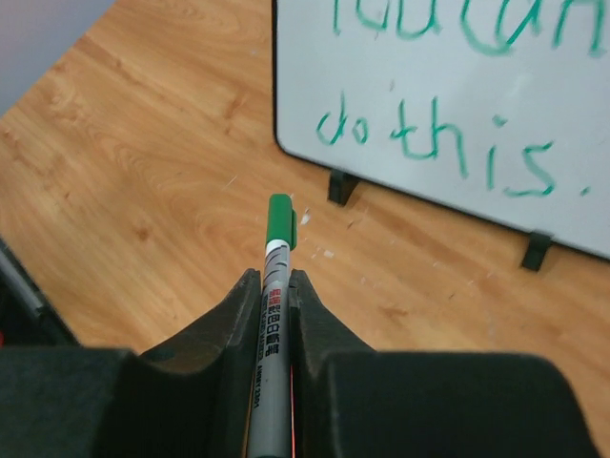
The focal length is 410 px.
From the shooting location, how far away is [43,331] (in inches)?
15.60

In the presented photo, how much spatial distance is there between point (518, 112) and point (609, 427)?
8.19 inches

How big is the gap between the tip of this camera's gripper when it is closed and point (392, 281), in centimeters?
20.4

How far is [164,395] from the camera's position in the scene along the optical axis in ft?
0.147

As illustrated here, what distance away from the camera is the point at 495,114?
10.56 inches

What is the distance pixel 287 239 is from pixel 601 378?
0.811ft

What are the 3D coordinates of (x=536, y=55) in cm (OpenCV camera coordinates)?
(13.5, -10.1, 24.1)

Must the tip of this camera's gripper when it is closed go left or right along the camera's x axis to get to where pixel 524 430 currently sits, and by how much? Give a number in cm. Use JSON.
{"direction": "right", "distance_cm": 2.6}

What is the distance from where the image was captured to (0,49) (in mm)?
561

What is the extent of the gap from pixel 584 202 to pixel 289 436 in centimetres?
26.0

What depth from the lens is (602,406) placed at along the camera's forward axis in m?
0.269

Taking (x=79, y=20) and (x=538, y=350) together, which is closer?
(x=538, y=350)

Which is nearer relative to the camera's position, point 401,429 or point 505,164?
point 401,429

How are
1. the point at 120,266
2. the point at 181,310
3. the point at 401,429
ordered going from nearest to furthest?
the point at 401,429, the point at 181,310, the point at 120,266

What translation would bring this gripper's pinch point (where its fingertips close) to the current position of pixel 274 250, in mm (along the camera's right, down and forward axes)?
(-2, -10, 13)

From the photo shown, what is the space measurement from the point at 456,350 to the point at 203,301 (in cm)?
21.5

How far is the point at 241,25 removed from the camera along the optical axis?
505 millimetres

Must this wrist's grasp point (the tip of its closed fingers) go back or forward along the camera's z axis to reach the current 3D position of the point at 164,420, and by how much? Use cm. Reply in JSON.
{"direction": "back", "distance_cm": 10.2}

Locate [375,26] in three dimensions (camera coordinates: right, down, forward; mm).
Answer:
(48, -140, 283)

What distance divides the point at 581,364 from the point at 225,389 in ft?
0.980

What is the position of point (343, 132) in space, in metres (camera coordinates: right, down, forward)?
(0.031, -0.080, 0.338)

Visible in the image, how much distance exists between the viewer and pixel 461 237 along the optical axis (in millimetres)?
334

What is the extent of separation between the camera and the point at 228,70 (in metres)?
0.480

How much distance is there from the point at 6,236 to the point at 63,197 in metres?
0.083

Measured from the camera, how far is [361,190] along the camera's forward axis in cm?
37.4

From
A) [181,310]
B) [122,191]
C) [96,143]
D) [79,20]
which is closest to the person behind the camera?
[181,310]
